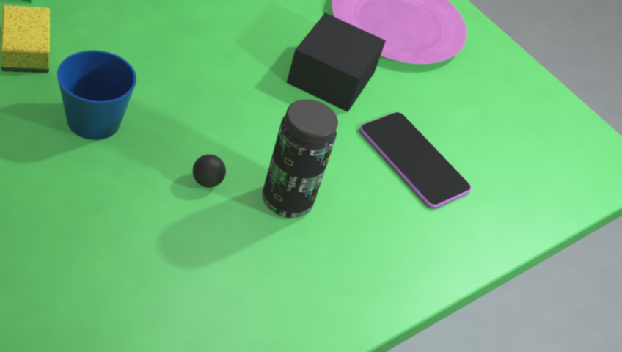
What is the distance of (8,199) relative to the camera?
42.05 inches

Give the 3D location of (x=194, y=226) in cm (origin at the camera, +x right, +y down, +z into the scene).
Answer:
(-13.4, 5.8, 110.0)

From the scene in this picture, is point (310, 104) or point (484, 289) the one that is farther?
point (484, 289)

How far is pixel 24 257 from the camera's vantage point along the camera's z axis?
3.350 feet

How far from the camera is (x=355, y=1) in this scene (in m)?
1.452

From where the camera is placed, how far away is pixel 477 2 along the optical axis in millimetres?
2648

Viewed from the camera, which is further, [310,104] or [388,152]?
[388,152]

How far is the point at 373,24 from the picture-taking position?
1429mm

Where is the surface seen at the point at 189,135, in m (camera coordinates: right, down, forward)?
(-0.153, -0.051, 1.197)

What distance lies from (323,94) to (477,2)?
1478 mm

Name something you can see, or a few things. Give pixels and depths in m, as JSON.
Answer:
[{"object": "phone", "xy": [415, 160], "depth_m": 1.243}, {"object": "jar", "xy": [300, 158], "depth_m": 1.058}]

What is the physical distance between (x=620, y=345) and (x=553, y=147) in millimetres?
763

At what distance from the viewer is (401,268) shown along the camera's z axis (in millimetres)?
1125

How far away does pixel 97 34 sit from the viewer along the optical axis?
4.224 feet

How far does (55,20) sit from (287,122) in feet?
1.401

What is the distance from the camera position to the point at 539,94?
4.622ft

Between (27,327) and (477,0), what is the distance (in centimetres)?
196.0

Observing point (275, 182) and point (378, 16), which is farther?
point (378, 16)
